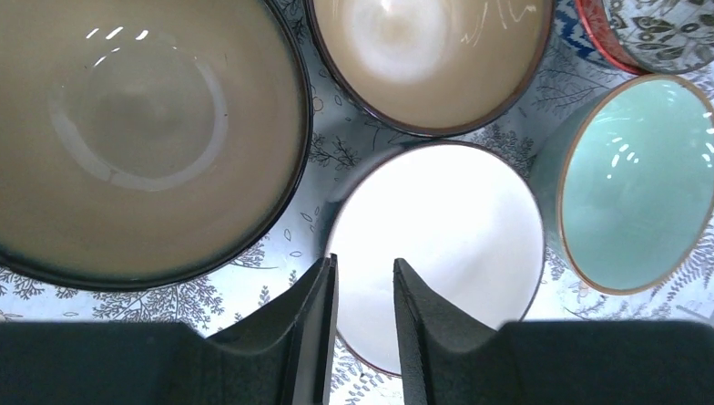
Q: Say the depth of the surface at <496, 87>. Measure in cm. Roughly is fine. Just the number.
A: 19
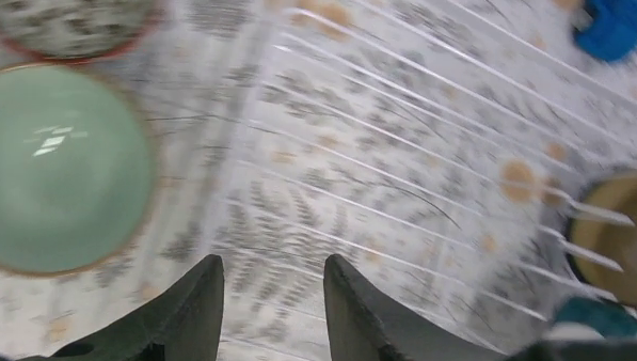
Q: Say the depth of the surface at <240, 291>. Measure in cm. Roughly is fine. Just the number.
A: 34
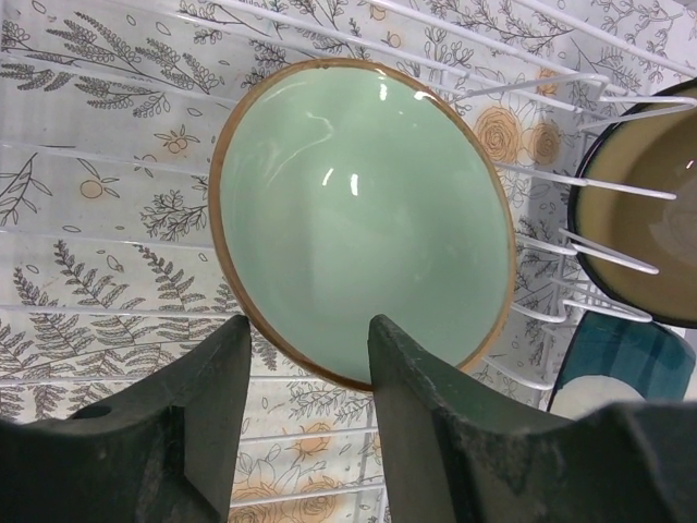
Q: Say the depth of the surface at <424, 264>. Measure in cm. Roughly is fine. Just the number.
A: 19
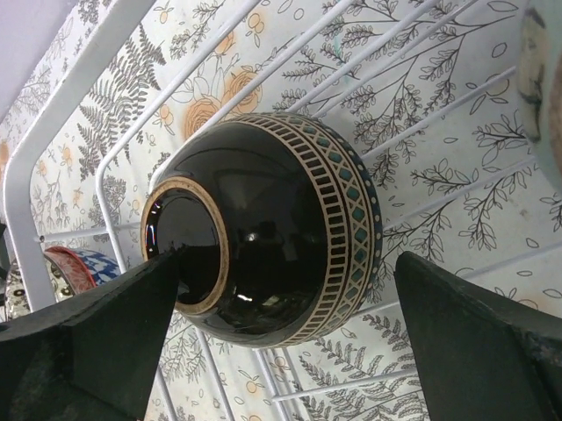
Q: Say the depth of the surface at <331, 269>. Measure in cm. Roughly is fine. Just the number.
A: 14
